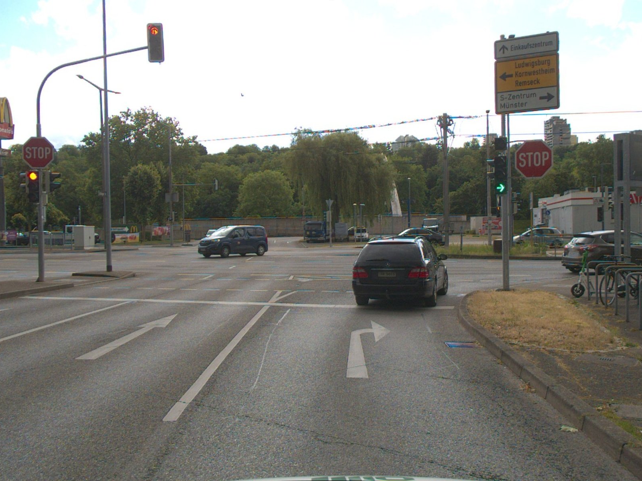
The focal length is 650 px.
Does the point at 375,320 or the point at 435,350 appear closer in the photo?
the point at 435,350

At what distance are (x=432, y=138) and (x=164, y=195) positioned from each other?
44.1 meters

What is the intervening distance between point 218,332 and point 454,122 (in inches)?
1233

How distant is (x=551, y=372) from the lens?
757cm

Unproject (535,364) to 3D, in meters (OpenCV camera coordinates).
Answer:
(2.43, 1.34, 7.31)

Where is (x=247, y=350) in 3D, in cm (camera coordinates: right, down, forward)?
(-99, 142, 878)

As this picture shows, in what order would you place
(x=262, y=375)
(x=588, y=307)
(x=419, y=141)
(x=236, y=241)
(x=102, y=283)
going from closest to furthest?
(x=262, y=375) < (x=588, y=307) < (x=102, y=283) < (x=236, y=241) < (x=419, y=141)

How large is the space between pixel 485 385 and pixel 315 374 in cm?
186

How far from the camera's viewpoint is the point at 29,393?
621 cm

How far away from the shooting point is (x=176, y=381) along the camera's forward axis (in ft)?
22.1

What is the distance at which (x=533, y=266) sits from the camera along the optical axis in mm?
27001

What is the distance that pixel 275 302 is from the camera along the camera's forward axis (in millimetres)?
15291

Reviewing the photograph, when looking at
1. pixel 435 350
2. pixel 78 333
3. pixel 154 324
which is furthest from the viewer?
pixel 154 324

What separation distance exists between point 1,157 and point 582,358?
71.0 m

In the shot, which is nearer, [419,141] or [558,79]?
[558,79]

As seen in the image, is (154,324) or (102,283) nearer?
(154,324)

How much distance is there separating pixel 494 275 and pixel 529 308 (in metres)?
10.7

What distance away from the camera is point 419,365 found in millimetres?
7948

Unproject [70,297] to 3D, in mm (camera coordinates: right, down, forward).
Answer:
(-6404, 1381, 16670)

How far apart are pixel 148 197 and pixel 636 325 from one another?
2626 inches

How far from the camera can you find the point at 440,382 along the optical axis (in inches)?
273

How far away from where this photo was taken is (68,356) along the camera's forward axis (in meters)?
8.13

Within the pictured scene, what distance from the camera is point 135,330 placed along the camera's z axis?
10.7 metres
